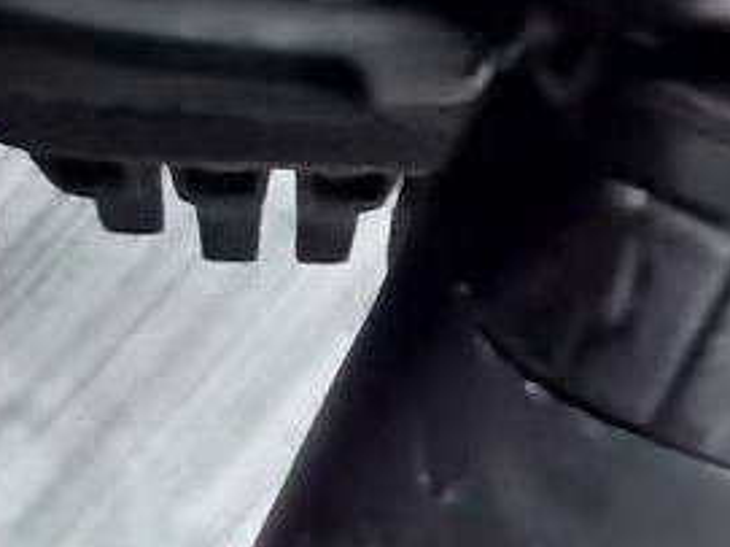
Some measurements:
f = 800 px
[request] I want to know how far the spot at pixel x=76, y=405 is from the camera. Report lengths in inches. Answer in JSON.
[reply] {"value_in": 22.4}
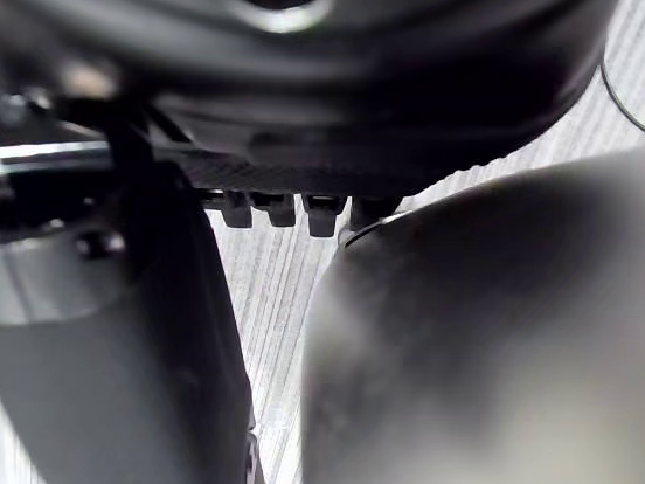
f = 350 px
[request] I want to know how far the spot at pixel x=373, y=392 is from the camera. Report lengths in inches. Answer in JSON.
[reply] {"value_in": 2.6}
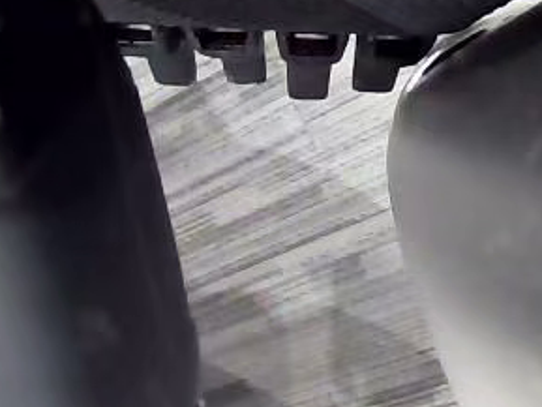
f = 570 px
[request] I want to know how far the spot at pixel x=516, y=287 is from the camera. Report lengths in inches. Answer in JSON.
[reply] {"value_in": 2.8}
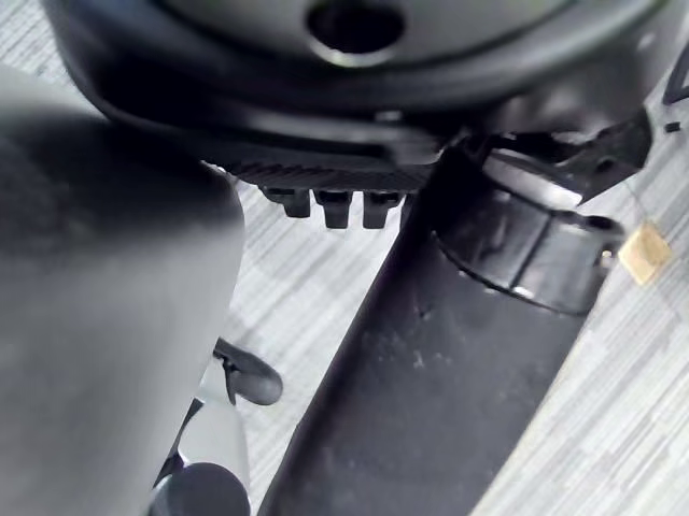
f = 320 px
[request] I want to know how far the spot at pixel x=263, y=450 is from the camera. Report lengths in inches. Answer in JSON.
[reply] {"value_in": 25.1}
